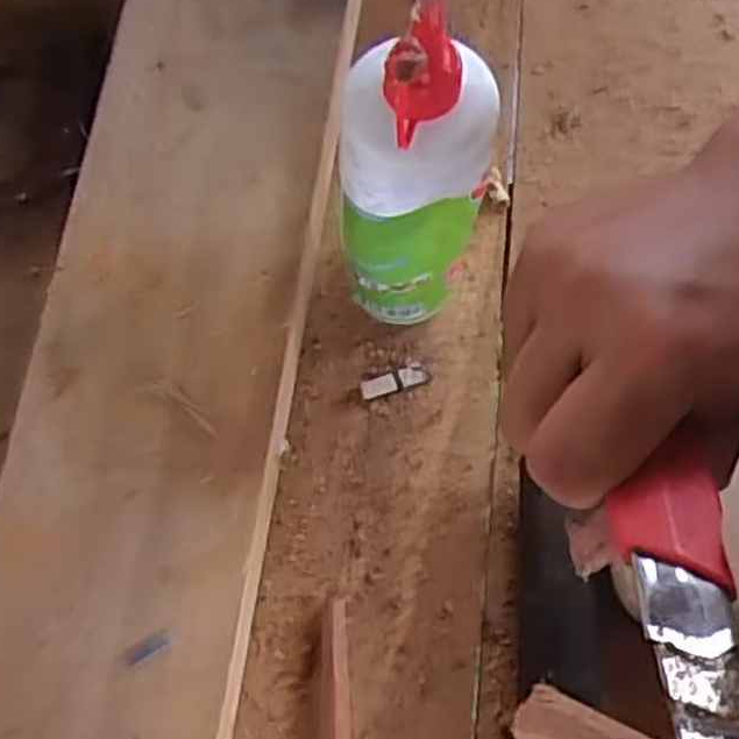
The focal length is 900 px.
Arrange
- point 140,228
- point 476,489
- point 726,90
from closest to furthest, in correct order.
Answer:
1. point 140,228
2. point 476,489
3. point 726,90

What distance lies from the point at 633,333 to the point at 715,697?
0.086 m

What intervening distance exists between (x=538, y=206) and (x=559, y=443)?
35.6 centimetres

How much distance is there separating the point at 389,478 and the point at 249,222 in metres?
0.161

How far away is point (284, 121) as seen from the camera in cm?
48.8

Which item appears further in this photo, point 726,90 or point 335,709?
point 726,90

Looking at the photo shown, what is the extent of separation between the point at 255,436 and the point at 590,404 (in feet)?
0.776

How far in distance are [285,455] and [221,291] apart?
10.8 cm

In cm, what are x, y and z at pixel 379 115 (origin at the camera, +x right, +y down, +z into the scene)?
(0.4, -10.2, 36.5)

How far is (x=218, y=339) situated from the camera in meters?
0.443

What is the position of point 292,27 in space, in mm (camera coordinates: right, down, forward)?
(-42, -189, 501)

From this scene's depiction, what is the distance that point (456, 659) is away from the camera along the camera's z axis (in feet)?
1.565

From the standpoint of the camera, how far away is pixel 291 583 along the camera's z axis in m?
0.488

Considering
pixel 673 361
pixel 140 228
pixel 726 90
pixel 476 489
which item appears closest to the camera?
pixel 673 361

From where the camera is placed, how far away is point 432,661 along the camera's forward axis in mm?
476

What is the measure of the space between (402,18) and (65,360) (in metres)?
0.330

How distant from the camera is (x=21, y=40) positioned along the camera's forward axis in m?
0.584

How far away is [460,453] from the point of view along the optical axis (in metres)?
0.511

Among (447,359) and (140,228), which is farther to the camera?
(447,359)

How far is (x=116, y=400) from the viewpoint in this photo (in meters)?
0.431

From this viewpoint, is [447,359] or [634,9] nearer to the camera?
[447,359]

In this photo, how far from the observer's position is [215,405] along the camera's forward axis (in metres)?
0.435

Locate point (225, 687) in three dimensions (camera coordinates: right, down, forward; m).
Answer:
(-0.064, 0.142, 0.403)
